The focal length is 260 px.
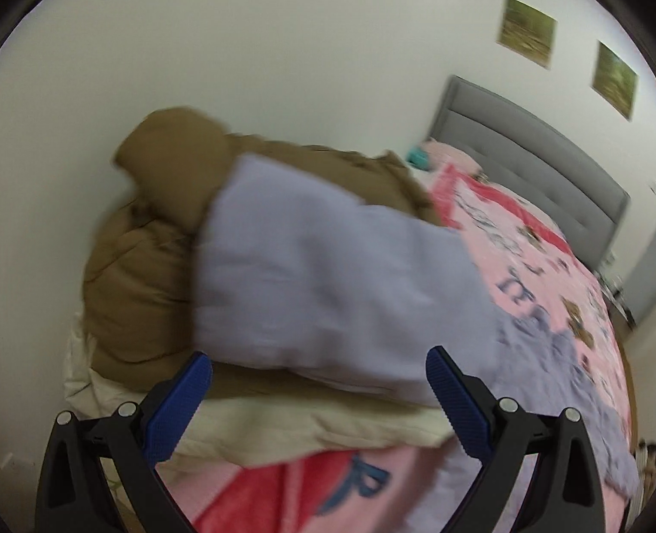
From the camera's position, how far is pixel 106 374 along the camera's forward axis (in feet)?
0.49

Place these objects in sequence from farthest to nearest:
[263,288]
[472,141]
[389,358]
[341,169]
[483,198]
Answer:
[472,141] → [483,198] → [341,169] → [389,358] → [263,288]

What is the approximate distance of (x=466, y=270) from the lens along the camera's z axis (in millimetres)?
212

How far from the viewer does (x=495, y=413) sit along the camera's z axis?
62mm

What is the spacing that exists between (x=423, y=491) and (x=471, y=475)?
0.219 feet

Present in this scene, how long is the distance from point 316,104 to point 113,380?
622mm

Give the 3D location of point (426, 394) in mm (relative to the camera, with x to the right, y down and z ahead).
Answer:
(77, 98, 178)

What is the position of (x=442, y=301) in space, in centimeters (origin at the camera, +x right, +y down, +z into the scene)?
(8.6, 2.6, 18.5)

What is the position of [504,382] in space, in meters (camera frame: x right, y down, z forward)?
(0.289, 0.183, 0.330)

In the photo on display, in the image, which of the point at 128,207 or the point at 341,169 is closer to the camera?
the point at 128,207

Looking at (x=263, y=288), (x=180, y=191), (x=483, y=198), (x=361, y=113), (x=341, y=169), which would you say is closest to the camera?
(x=263, y=288)

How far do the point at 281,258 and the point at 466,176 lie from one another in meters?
1.41

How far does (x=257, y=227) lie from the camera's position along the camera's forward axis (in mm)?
133

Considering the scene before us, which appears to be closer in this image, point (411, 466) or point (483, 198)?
point (411, 466)

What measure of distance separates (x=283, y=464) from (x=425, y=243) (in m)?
0.28

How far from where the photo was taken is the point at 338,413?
0.20m

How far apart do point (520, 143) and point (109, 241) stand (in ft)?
6.37

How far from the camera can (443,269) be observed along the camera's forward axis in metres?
0.19

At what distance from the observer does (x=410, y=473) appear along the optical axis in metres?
0.25

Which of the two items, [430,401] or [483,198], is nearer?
[430,401]

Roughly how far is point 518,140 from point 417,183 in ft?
5.17

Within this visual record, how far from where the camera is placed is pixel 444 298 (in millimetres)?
187

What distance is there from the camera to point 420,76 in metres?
0.92
